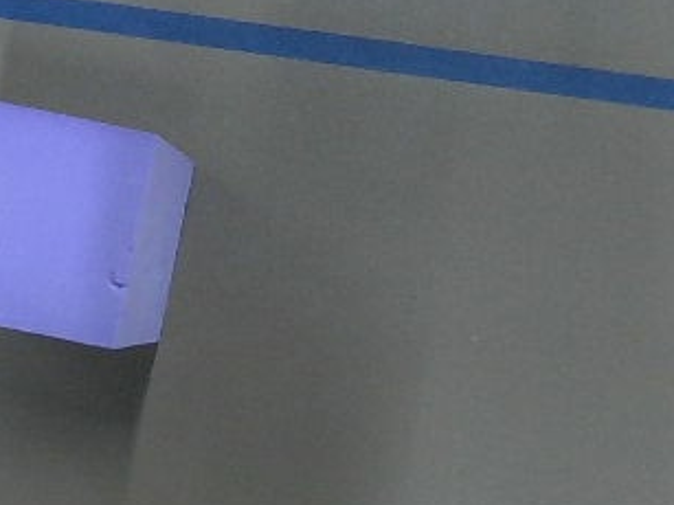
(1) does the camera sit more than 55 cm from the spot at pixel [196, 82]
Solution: no
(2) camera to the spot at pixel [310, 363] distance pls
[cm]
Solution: 33.2
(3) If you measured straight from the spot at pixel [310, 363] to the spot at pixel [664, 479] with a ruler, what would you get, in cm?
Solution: 12.1
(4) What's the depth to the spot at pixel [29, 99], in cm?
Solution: 33.8
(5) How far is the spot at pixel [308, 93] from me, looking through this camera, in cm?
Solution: 33.6
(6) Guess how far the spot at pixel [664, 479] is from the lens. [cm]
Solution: 32.8
